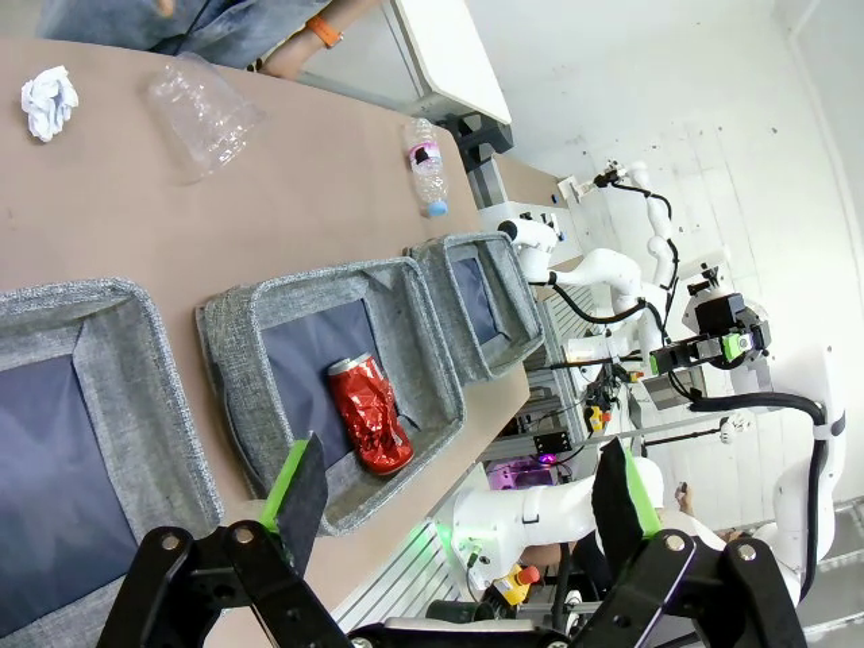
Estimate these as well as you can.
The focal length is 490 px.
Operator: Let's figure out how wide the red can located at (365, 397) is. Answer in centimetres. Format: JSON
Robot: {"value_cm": 5.6}
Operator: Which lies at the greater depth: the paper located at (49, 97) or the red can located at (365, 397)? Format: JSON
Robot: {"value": "red can"}
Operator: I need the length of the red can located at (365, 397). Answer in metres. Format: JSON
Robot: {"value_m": 0.130}
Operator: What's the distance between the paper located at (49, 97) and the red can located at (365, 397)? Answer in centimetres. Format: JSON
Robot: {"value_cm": 41.4}
